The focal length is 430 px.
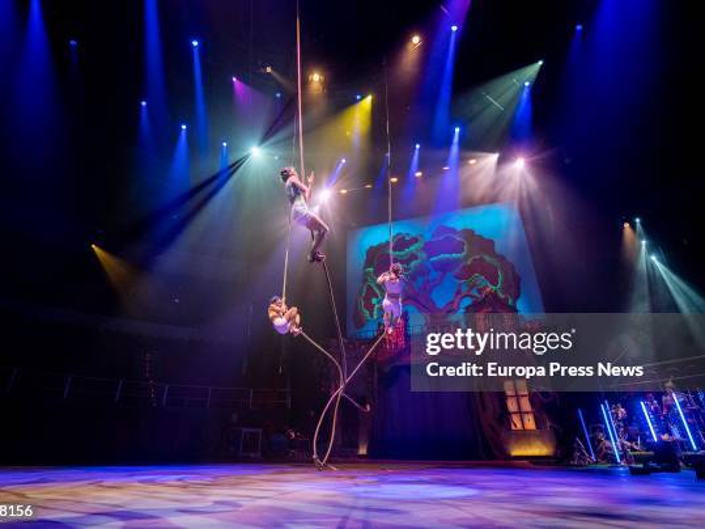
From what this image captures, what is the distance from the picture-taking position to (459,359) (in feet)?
41.9

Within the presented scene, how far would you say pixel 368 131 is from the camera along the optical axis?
13288mm

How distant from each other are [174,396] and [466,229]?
11.6 m

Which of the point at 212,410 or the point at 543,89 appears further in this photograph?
the point at 212,410

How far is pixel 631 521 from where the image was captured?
3430mm

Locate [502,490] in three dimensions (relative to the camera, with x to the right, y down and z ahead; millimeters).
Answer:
(1897, 2852, 5514)

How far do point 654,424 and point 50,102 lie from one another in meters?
15.4

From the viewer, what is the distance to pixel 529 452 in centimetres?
1186

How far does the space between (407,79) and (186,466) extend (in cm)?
1093

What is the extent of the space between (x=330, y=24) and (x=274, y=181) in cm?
722

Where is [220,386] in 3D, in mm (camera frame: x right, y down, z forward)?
(-4858, 4487, 15671)

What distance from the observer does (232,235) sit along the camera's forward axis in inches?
673

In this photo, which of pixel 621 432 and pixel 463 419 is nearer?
pixel 621 432

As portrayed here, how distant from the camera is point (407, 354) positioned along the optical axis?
13273mm

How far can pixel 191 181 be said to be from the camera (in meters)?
14.7

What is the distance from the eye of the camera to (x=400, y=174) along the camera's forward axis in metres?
15.8

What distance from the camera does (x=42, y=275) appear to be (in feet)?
43.2

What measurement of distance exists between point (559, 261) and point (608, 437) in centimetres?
552

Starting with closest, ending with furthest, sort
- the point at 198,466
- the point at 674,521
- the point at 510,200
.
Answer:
the point at 674,521 < the point at 198,466 < the point at 510,200

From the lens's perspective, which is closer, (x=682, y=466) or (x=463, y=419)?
(x=682, y=466)

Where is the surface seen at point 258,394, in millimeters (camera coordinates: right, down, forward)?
(-3449, 4751, 15639)

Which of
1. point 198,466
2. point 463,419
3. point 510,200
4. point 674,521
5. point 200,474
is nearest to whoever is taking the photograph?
point 674,521

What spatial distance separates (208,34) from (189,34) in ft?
1.41
